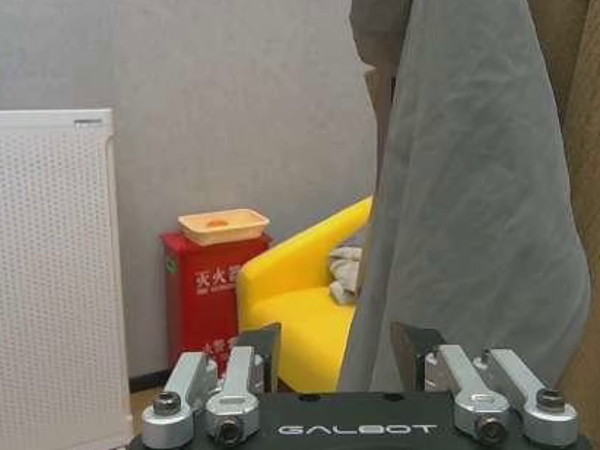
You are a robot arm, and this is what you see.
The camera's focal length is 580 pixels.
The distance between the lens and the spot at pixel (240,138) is 2.166 m.
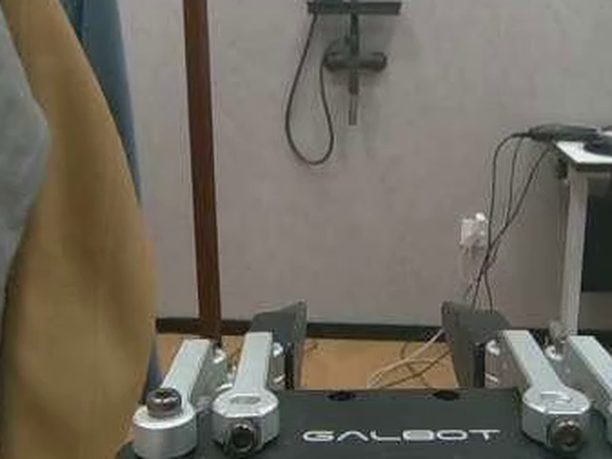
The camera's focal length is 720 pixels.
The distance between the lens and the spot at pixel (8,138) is 0.624 m.
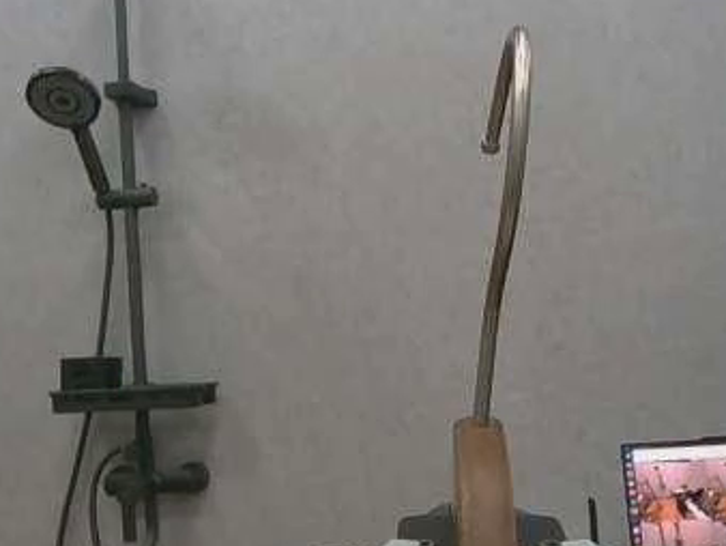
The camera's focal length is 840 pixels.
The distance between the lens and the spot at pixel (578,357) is 1.488 m.
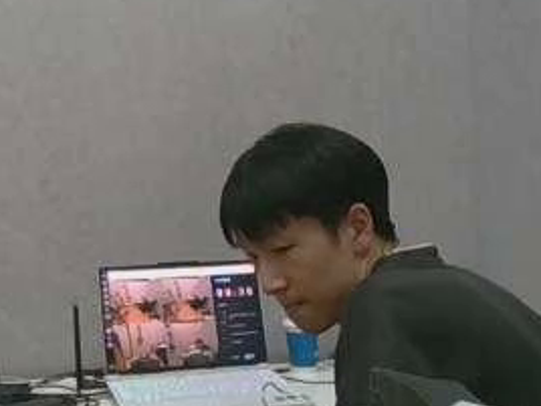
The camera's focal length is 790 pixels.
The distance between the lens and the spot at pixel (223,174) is 1.866 m.
